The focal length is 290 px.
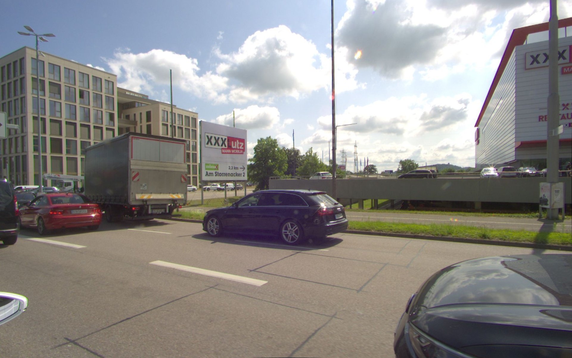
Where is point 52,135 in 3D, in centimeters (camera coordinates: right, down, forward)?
(-4624, -926, 5784)

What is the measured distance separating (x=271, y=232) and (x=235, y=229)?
4.36 ft

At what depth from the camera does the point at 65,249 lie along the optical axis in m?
7.55

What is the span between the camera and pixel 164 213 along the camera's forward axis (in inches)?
528

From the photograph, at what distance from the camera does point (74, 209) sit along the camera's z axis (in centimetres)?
1038

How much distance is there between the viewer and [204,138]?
21675 mm

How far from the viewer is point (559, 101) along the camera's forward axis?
10.3 metres

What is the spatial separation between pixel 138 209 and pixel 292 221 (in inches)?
307

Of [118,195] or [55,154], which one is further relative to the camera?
[55,154]

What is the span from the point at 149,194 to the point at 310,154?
38857 millimetres

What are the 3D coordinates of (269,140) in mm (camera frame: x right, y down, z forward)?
(-2260, -5543, 38531)

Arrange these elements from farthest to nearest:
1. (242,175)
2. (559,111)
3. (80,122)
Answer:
(80,122), (242,175), (559,111)

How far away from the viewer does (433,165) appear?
6212 cm

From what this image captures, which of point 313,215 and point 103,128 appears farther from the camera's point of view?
point 103,128

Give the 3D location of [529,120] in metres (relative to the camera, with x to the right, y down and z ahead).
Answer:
(46.81, -11.84, 56.20)

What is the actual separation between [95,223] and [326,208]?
883cm

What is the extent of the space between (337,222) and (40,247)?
8.02 metres

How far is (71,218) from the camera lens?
402 inches

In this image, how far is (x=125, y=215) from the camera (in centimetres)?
1441

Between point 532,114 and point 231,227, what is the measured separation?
69308 mm

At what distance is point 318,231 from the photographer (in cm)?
744

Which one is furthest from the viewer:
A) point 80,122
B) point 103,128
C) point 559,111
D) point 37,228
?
point 103,128

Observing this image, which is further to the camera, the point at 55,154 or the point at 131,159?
the point at 55,154
